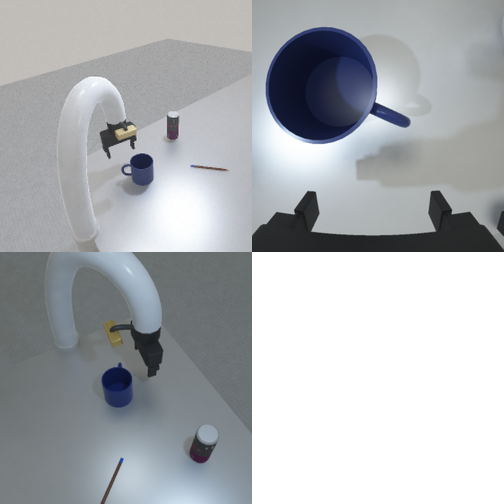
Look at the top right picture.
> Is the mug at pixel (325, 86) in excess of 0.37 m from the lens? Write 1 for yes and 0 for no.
0
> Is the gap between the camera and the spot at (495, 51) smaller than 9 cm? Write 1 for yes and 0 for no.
0
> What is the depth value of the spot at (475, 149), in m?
0.219 m
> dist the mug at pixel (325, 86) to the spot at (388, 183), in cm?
14.0 cm
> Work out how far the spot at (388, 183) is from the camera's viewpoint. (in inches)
8.8 in
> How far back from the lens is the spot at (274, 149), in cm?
21.6 cm
